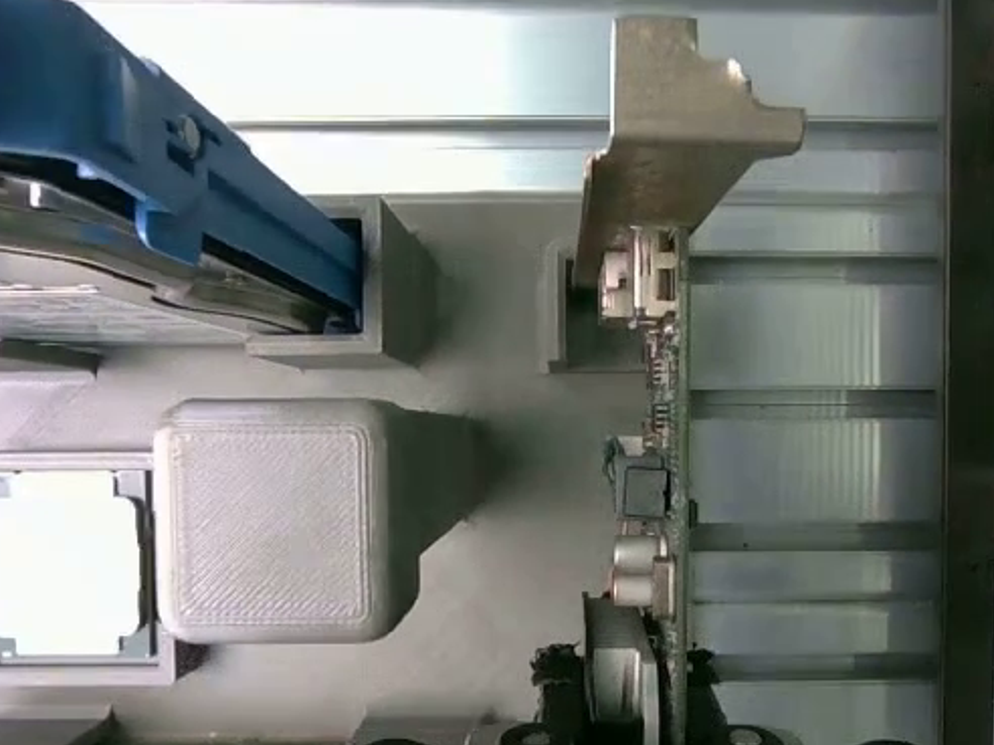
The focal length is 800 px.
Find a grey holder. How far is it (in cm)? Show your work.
Location: (302, 509)
Edges: (316, 400), (316, 641)
Size in pixels = 641 - 400 = 241 px
True size: about 2.8 cm
Depth = focal length * true size / size in pixels = 800 * 2.8 / 241 = 9.3 cm
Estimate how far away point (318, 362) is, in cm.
21.1
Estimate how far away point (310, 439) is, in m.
0.09
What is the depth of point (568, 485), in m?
0.23
